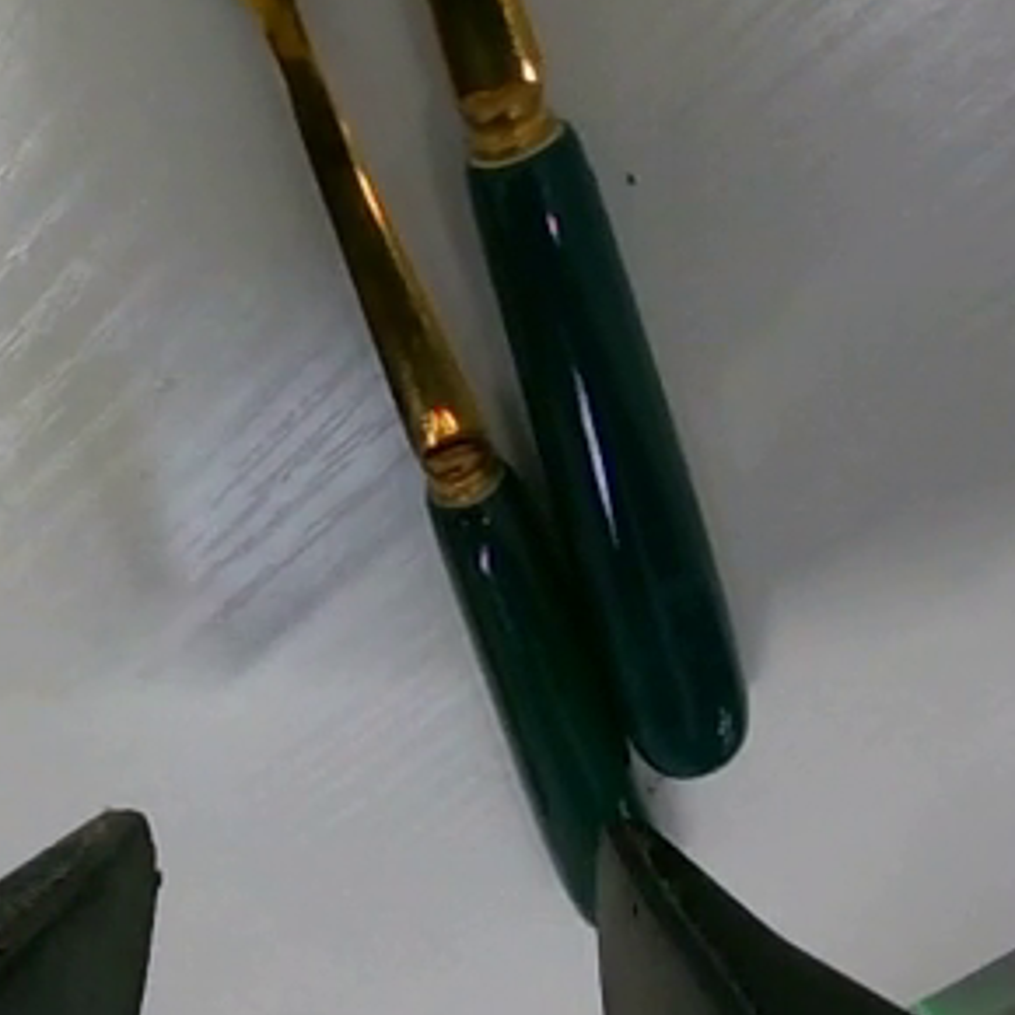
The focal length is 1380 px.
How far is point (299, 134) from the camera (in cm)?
12.2
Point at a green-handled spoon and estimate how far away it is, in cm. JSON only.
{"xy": [614, 467], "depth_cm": 13.7}
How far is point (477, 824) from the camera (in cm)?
19.0
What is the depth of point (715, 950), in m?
0.103
